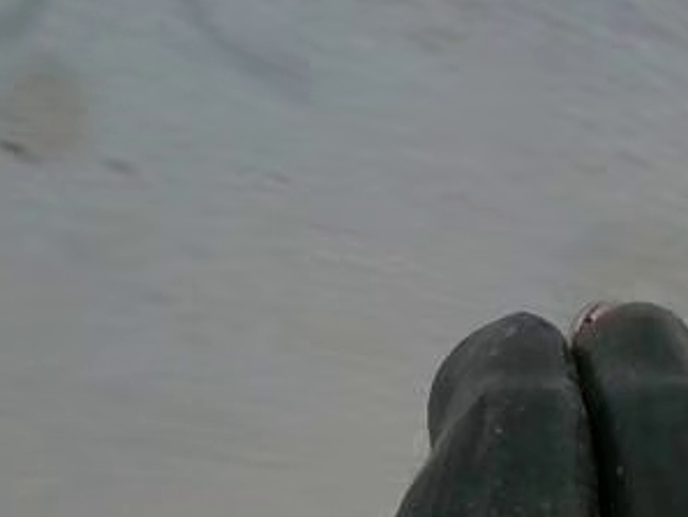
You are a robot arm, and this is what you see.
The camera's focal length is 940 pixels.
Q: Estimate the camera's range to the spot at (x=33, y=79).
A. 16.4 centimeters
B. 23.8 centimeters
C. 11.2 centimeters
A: B. 23.8 centimeters
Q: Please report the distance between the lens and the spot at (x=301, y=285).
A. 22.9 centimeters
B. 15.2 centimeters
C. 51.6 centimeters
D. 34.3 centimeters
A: A. 22.9 centimeters
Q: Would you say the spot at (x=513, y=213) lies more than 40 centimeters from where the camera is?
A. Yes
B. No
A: B. No
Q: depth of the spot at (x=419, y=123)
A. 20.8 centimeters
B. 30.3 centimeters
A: A. 20.8 centimeters
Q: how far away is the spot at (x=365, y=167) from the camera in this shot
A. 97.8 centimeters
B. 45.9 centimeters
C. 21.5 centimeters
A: C. 21.5 centimeters
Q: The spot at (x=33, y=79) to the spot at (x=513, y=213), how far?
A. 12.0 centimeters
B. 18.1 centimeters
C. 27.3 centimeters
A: A. 12.0 centimeters
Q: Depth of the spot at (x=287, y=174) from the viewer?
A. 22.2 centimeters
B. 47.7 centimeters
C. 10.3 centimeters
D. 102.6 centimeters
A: A. 22.2 centimeters
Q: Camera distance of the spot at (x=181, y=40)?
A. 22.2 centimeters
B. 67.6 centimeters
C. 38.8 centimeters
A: A. 22.2 centimeters
